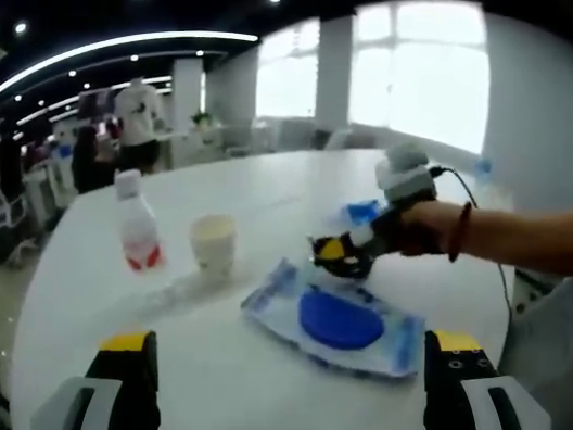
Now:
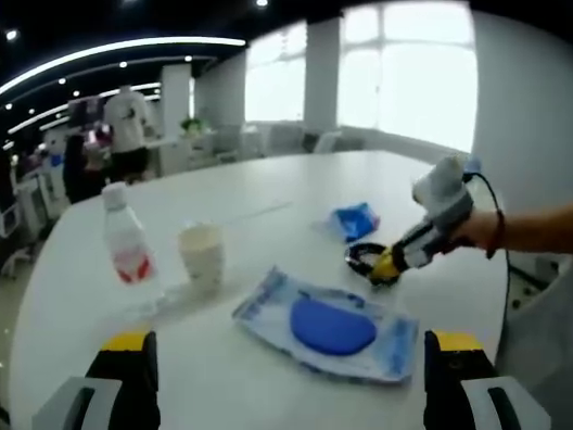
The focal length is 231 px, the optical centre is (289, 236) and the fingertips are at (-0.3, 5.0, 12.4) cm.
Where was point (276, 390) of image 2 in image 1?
[281, 382]
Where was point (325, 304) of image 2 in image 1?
[333, 297]
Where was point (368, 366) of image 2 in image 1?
[375, 361]
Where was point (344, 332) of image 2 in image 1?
[352, 326]
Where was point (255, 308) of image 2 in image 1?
[264, 299]
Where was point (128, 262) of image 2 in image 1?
[138, 249]
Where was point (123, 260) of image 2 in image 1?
[133, 247]
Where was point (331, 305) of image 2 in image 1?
[340, 299]
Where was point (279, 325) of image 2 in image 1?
[287, 317]
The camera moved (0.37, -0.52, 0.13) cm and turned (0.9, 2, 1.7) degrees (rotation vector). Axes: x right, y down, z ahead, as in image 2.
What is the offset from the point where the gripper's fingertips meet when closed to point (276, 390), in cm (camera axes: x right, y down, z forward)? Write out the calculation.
Match in image 1: (281, 382)
Lens distortion: too large to triangulate
Depth ≈ 19.1 cm
Right of the camera ≈ -1.3 cm
Down from the camera ≈ 15.2 cm
Offset = (right, down, depth) - fingertips = (-1.3, 15.2, 19.1) - (-0.3, 5.0, 12.4) = (-1.0, 10.2, 6.7) cm
Between the fingers? no
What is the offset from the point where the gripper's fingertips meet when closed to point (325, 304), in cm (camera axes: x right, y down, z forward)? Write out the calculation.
Match in image 1: (333, 297)
Lens distortion: small
Corrected for the turn = (333, 297) rotated by (-0.9, -2, -1.7) degrees = (327, 299)
Parallax in y = 299 - 304 = -5 px, too small to triangulate
Depth ≈ 29.1 cm
Right of the camera ≈ 4.7 cm
Down from the camera ≈ 8.9 cm
Offset = (right, down, depth) - fingertips = (4.7, 8.9, 29.1) - (-0.3, 5.0, 12.4) = (5.0, 3.9, 16.7) cm
Between the fingers? no
